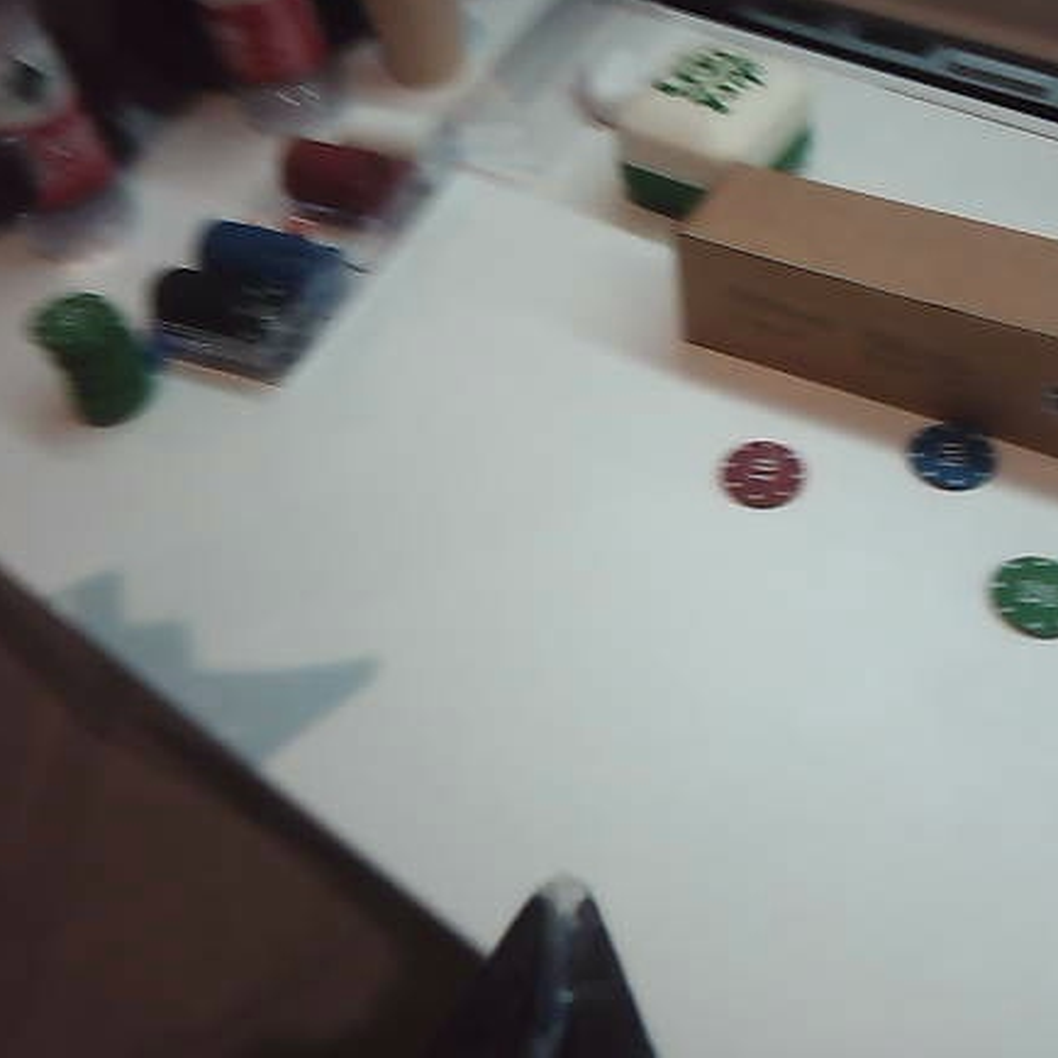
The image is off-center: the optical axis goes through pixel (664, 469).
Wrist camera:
Input: Output the position of the blue chip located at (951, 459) relative to the camera: x, y, z in cm, axes x right, y down, z forward.
Output: (13.1, -0.5, 50.4)
